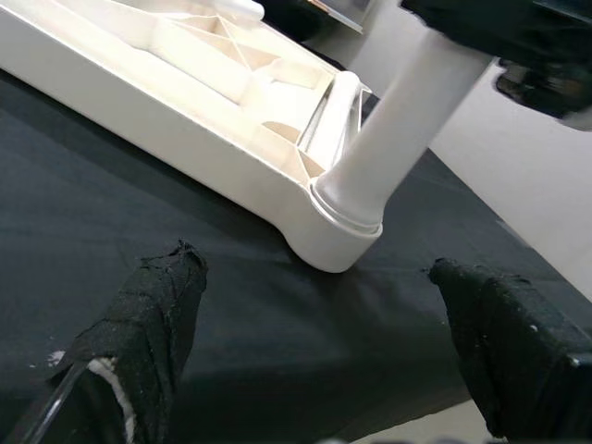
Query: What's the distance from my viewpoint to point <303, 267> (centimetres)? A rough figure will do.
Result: I'd say 24cm.
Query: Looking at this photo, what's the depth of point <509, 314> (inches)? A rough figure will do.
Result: About 3in from the camera.
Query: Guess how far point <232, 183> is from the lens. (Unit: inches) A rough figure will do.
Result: It's 10in away.
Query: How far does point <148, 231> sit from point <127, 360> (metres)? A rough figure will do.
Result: About 0.15m apart.
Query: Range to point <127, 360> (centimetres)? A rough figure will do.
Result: About 6cm from the camera.
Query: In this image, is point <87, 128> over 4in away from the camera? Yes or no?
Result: yes
